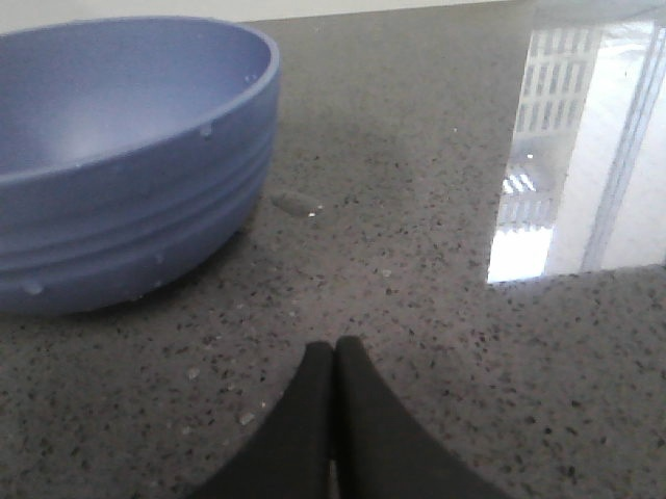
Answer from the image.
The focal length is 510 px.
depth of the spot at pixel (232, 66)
From where the picture was taken, the spot at pixel (232, 66) is about 217 mm away.

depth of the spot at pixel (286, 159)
From where the picture was taken, the spot at pixel (286, 159) is about 272 mm away.

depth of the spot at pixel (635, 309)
From where the picture was taken, the spot at pixel (635, 309) is about 173 mm away.

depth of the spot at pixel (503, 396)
From where the picture was taken, the spot at pixel (503, 396) is about 148 mm away.

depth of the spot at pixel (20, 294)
From where the picture was taken, the spot at pixel (20, 294) is about 139 mm away.

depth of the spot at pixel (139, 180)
From where the picture was taken, the spot at pixel (139, 180) is about 126 mm away.

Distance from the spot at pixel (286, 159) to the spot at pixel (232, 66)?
Measured in 3D, the distance from the spot at pixel (232, 66) to the spot at pixel (286, 159) is 66 mm.

